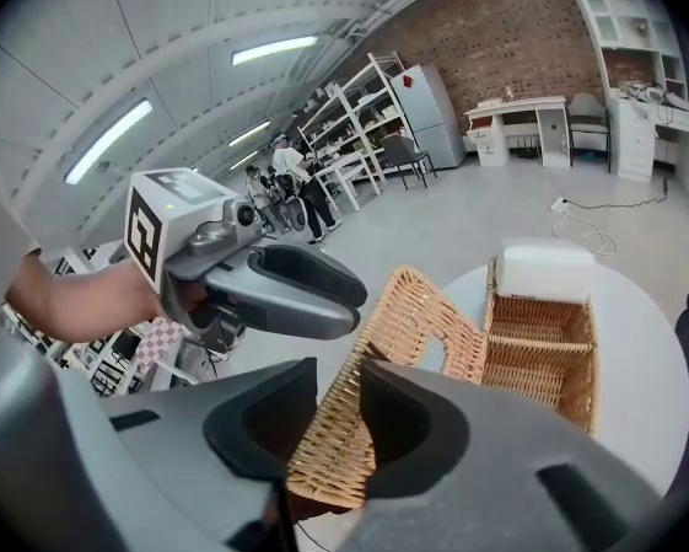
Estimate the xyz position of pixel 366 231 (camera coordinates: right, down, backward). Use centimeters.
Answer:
(27.9, -55.2, -226.0)

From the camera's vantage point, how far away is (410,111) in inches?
81.68

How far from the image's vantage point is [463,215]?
1.555 meters

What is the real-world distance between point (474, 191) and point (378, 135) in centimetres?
235.5

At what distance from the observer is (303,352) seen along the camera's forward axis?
1349mm

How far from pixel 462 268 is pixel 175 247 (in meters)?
1.446

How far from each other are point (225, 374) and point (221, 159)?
6.103m

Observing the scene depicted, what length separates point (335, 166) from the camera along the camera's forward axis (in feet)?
8.014

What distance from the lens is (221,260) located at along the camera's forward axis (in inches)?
4.23

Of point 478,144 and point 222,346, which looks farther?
point 478,144

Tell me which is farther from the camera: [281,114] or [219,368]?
[281,114]

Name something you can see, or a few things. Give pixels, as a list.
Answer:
- round white table (660, 378)
- white block (544, 272)
- wicker lid (404, 322)
- wicker box (544, 353)

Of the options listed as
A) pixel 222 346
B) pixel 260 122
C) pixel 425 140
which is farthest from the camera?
pixel 260 122

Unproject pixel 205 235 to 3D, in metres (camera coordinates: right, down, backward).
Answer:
(-0.092, -0.026, -0.102)

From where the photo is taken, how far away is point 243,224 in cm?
13.3

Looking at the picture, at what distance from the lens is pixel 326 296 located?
11.2 cm

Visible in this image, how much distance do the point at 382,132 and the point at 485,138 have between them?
6.518 ft

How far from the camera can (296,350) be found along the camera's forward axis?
1387mm
